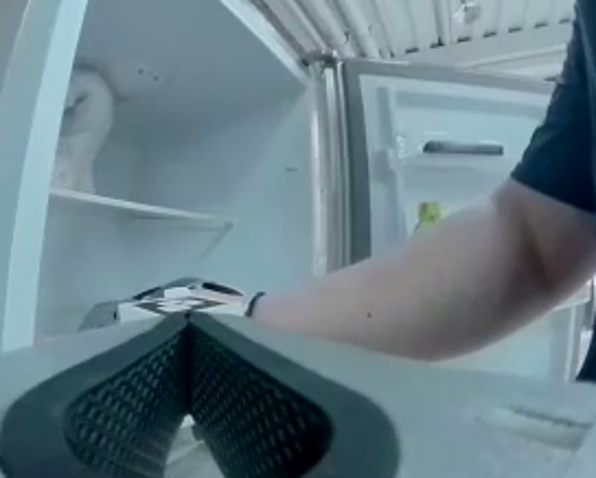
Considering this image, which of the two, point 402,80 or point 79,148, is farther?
point 402,80

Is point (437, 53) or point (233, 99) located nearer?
point (233, 99)

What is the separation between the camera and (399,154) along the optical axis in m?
0.491

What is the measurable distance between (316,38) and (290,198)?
1.995 meters

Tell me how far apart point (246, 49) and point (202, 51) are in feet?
0.199

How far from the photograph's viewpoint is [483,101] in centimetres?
53.5

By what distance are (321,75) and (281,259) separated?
12.47 inches

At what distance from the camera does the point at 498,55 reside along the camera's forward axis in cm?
259.8

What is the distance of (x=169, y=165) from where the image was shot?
0.630 metres

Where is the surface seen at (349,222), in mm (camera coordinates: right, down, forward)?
(77, -23, 511)

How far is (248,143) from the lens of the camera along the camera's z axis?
1.871 feet

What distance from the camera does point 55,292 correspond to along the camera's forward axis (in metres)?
0.523

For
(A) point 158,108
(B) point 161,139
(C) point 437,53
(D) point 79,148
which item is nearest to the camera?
(D) point 79,148

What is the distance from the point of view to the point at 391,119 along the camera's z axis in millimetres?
501

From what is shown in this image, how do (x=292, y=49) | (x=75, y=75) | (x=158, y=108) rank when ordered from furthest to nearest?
1. (x=158, y=108)
2. (x=292, y=49)
3. (x=75, y=75)

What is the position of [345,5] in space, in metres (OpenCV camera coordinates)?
(0.377, -1.421, 1.793)

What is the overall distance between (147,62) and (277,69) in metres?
0.196

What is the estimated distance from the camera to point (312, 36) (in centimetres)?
202.4

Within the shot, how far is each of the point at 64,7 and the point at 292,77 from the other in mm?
400

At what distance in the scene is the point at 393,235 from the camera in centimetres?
49.9

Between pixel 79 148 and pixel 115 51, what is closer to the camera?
pixel 115 51

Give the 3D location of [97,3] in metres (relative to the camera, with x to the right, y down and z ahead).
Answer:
(-0.203, -0.247, 0.245)

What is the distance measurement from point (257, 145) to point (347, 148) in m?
0.159
